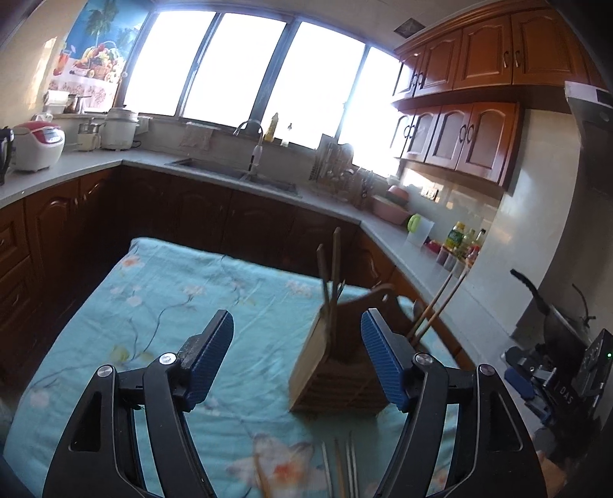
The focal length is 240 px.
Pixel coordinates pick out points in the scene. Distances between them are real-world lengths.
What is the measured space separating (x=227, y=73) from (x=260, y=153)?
835 millimetres

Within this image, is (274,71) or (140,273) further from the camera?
(274,71)

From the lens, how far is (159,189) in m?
1.094

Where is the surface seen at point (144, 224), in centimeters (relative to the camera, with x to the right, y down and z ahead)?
(-86.8, -15.7, 116.2)

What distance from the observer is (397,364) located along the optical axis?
7.3 centimetres

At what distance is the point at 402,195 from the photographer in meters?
1.583

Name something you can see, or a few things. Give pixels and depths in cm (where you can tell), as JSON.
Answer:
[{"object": "wooden utensil holder", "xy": [337, 372], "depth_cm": 22.5}, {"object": "tabletop", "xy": [161, 291], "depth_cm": 37.7}, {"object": "sink", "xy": [234, 174]}]

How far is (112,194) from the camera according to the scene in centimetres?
100.2

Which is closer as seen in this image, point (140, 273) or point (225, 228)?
point (140, 273)

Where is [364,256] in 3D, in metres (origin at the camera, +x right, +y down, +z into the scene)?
(0.342, 0.026, 1.126)

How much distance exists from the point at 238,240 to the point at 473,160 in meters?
1.274

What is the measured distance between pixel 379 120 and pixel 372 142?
0.210m

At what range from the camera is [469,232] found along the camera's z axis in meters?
1.015

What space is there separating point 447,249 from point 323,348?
3.451ft

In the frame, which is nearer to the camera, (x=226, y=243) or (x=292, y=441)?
(x=292, y=441)

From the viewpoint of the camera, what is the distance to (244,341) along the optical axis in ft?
1.153

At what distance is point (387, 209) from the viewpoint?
5.053 ft

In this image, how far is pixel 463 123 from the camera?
2.785 feet
